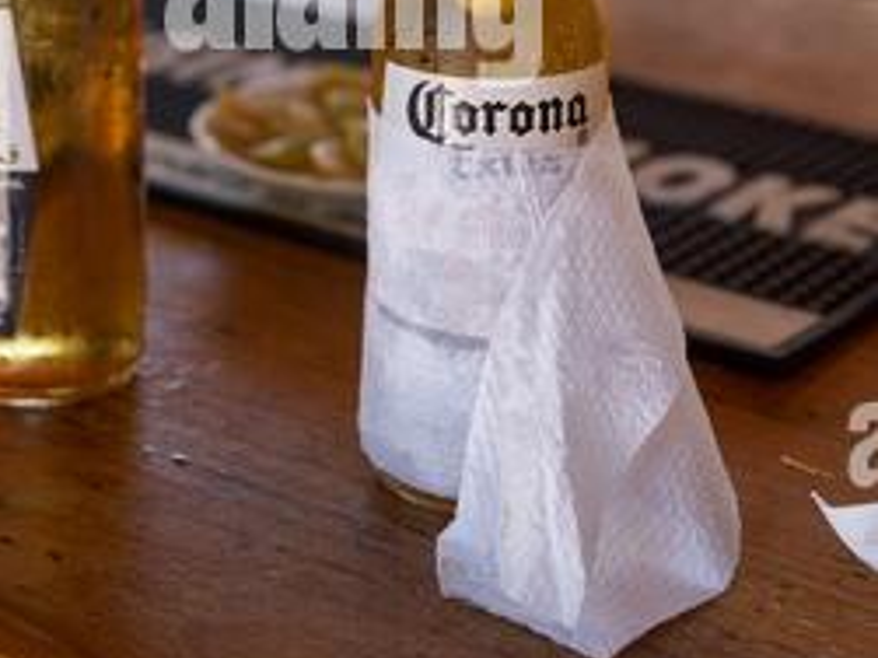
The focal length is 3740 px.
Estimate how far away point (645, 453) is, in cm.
90.0
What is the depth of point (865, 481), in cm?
97.8
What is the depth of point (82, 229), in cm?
99.0
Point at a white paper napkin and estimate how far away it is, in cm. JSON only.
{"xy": [564, 428], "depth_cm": 88.8}
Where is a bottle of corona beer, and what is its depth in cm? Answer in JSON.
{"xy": [473, 22], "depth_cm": 92.4}
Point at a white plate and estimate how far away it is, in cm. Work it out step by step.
Location: (267, 173)
Edges: (190, 127), (362, 197)
Apparent size = √((362 - 190)² + (197 - 127)²) = 186 px
True size ≈ 5.8 cm
Distance = focal length · true size / apparent size = 3740 · 5.8 / 186 = 116.6 cm
